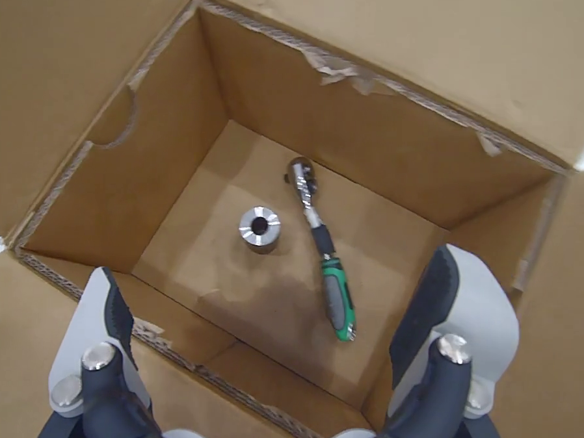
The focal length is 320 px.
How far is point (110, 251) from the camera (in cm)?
29.8
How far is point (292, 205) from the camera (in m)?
0.359
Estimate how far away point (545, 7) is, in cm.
19.8
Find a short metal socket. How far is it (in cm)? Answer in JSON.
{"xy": [260, 229], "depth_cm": 31.9}
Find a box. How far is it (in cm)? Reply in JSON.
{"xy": [149, 171], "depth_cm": 29.1}
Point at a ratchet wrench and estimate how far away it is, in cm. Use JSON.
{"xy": [324, 249], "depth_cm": 32.6}
